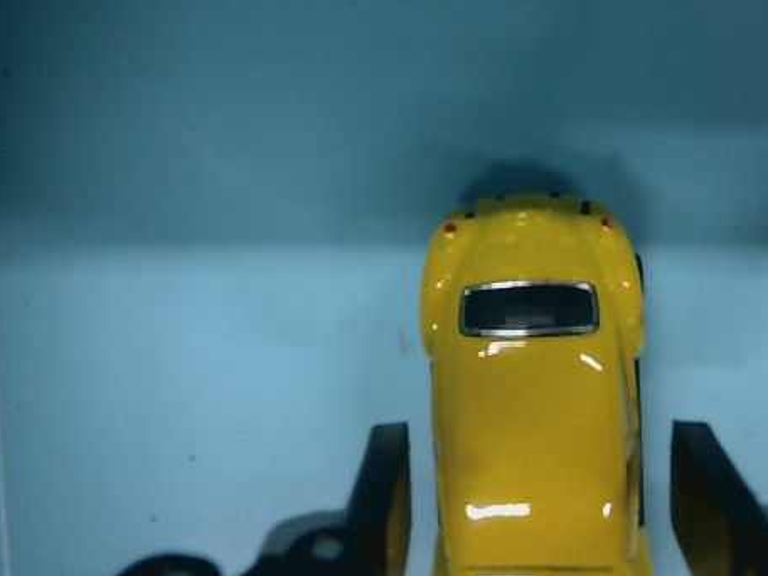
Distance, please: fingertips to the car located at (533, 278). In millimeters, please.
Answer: roughly 41 millimeters
